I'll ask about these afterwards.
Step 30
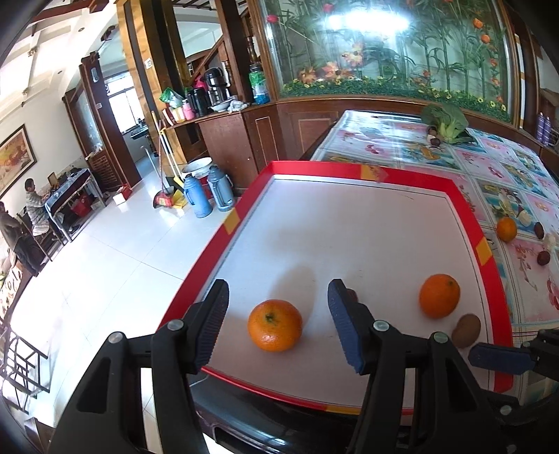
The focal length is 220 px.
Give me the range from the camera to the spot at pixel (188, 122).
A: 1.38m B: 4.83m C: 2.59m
A
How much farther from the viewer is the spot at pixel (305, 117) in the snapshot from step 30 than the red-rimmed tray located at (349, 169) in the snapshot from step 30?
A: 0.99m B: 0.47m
A
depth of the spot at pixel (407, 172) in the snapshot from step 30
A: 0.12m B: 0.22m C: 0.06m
B
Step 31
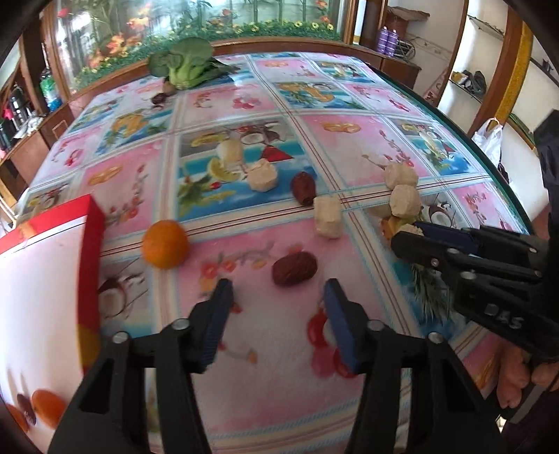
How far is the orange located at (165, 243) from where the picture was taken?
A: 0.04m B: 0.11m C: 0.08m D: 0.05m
B
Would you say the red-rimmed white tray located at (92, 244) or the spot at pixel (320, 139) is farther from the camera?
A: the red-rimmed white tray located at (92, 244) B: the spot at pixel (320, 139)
B
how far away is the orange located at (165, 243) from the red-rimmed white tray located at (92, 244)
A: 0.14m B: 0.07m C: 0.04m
B
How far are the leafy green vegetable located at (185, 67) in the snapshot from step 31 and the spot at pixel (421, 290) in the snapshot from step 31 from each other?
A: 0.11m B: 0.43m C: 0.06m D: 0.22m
B
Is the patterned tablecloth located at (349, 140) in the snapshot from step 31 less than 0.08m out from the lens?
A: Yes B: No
B
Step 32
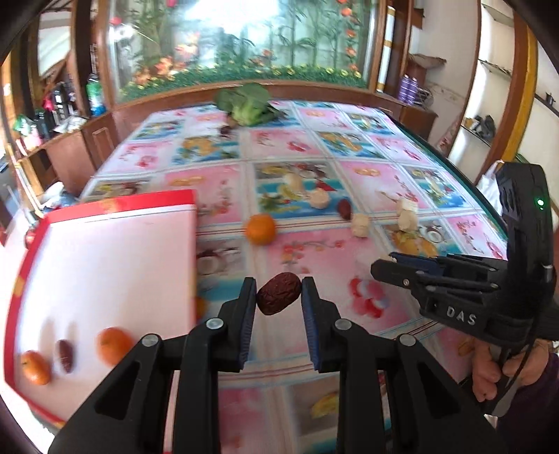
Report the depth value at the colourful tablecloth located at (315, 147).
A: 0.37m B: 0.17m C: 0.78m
A
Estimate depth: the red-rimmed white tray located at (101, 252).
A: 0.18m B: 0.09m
A
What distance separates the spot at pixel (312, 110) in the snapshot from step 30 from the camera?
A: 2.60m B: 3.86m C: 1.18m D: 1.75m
C
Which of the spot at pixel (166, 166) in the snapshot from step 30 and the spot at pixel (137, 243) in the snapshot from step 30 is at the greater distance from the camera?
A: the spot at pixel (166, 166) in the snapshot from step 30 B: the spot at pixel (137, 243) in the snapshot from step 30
A
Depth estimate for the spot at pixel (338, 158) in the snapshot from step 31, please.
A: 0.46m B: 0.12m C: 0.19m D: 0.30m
C
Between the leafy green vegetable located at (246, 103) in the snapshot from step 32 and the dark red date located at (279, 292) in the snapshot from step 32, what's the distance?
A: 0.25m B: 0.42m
B
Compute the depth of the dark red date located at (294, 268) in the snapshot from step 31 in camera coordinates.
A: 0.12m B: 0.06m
A
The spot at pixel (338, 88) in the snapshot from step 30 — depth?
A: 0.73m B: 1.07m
B
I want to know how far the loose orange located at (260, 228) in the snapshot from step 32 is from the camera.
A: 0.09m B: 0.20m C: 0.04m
B
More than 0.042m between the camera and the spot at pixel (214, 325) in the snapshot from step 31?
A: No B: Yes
B
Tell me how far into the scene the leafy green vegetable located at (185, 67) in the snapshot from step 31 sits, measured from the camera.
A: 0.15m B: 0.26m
B
